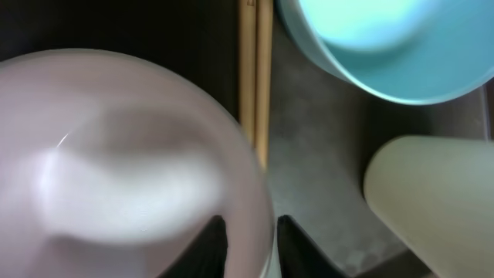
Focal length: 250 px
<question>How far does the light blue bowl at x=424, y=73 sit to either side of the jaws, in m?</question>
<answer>For the light blue bowl at x=424, y=73: 0.085 m right.</answer>
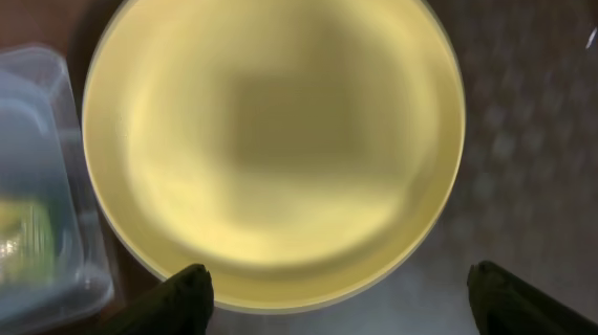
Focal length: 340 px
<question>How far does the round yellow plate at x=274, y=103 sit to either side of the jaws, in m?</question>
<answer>For the round yellow plate at x=274, y=103: 0.035 m left.</answer>
